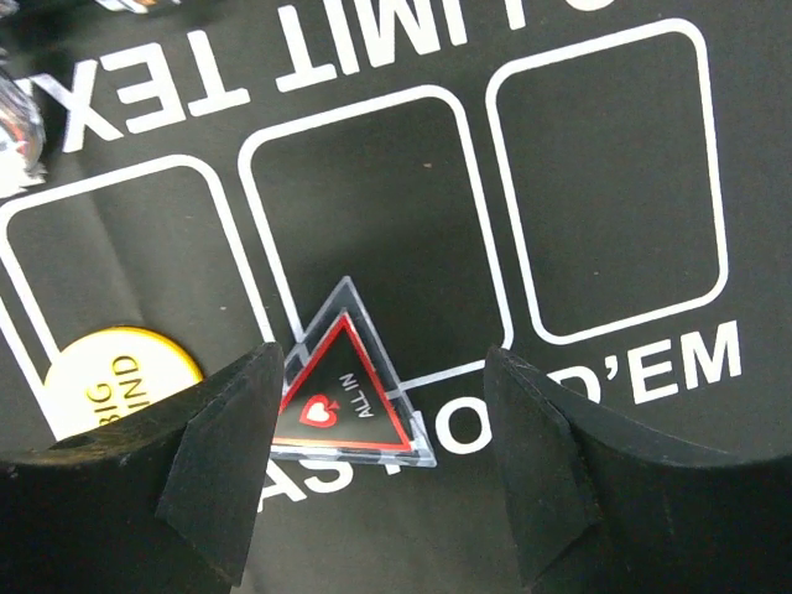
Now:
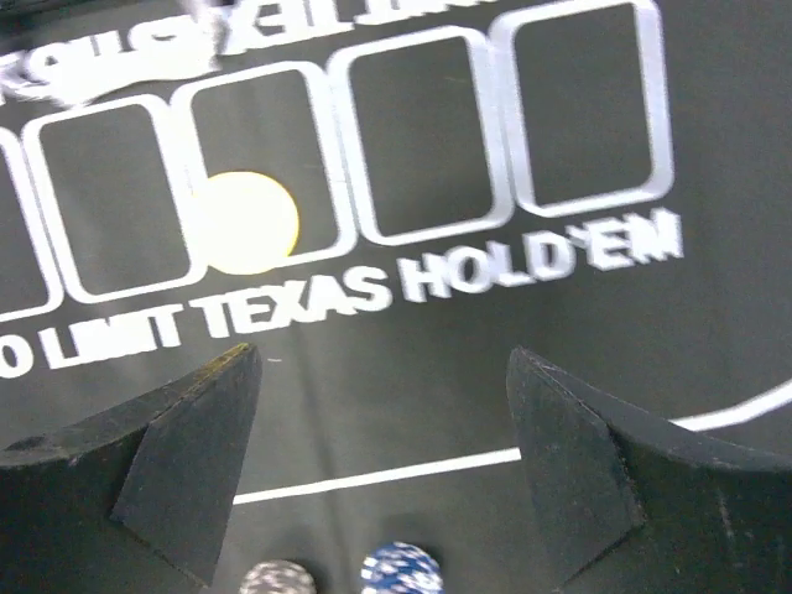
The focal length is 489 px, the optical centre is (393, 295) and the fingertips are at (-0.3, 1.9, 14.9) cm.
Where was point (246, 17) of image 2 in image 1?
[84, 93]
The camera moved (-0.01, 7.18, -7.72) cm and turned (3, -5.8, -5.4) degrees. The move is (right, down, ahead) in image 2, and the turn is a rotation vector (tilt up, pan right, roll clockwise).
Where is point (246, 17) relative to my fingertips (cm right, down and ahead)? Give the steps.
In image 1: (84, 93)
Lens distortion: small
Corrected for the turn = (84, 93) rotated by (-3, 5.8, 5.4) degrees = (172, 108)
Parallax in y = 108 - 17 = 91 px
Pixels from centre = 108 - 295 = -187 px
Depth = (focal length · move down - pixels from centre · move ahead) / parallax = (489 · 7.18 - (-187) · (-7.72)) / 91 = (3511.02 - 1443.64) / 91 = 2067.38 / 91 = 22.7 cm
Right of the camera ≈ -6.9 cm
Down from the camera ≈ -13.1 cm
From the fingertips = (right, down, depth) - fingertips = (-6.9, -13.1, 22.7) - (-0.3, 1.9, 14.9) = (-6.6, -15.0, 7.8) cm
Between the fingers? no
